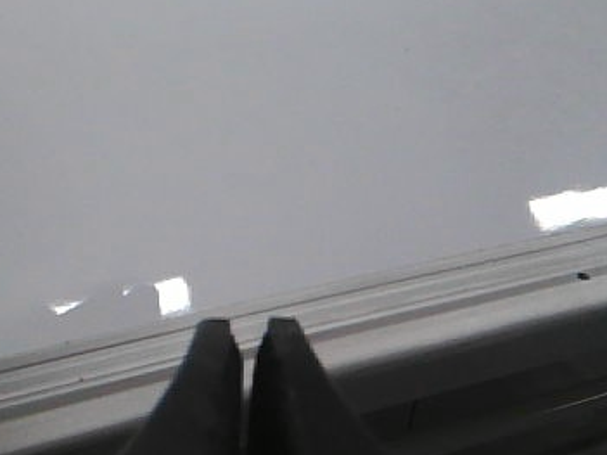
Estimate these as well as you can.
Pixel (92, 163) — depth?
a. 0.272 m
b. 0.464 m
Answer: a. 0.272 m
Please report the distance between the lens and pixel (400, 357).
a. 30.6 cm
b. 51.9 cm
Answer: a. 30.6 cm
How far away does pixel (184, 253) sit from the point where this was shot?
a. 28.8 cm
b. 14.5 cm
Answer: a. 28.8 cm
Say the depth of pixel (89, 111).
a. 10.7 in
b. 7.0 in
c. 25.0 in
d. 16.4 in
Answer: a. 10.7 in
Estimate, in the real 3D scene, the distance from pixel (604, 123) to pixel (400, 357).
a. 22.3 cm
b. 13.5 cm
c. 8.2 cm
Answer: b. 13.5 cm
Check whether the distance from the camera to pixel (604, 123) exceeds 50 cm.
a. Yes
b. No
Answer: b. No
